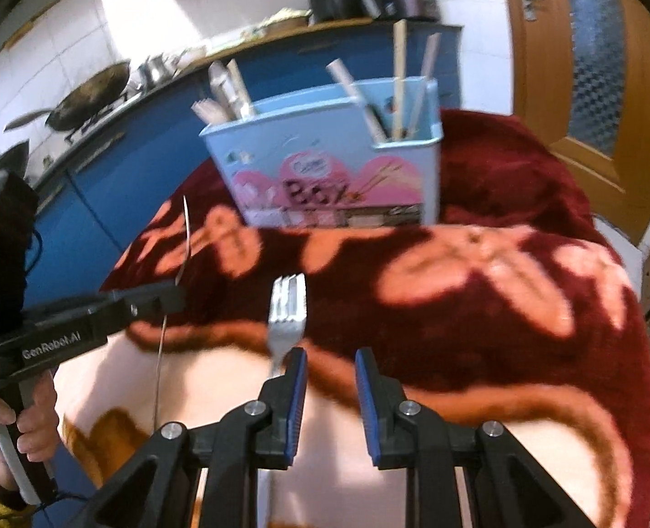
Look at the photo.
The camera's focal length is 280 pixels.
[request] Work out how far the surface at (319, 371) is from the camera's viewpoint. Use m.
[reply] 0.152 m
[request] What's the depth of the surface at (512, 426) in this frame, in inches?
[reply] 3.9 in
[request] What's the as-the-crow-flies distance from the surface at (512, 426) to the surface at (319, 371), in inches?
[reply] 4.5 in
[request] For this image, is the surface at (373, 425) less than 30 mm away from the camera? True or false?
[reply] false
